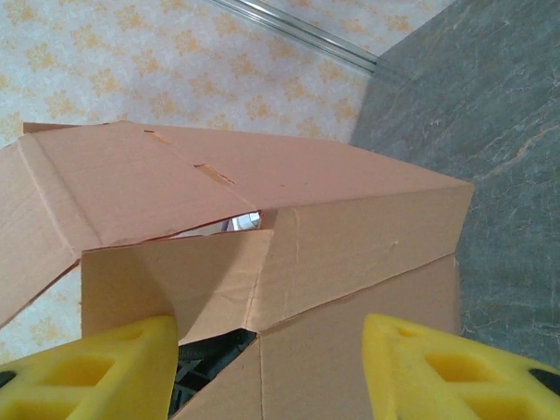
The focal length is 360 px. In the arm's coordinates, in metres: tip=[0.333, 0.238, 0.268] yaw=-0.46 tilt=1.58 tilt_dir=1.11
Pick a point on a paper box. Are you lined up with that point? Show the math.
Paper box: at (354, 239)
Where the gripper would land, going straight down: (268, 331)
Gap right in the picture: about 0.012 m
Gap up in the picture: about 0.046 m
Picture right, in the arm's axes = (cos(yaw), sin(yaw)) = (cos(-0.46), sin(-0.46)) = (0.896, -0.444)
Picture up, in the arm's axes = (-sin(yaw), cos(yaw)) = (0.444, 0.896)
Move = gap right * picture right + gap up * picture up = 0.012 * (0.896, -0.444) + 0.046 * (0.444, 0.896) = (0.031, 0.036) m
New position = tip + move = (0.333, 0.238) + (0.031, 0.036) = (0.364, 0.274) m
Length of the move = sqrt(0.031^2 + 0.036^2) = 0.048 m
Lined up (within 0.02 m)? 0.048 >= 0.02, so no
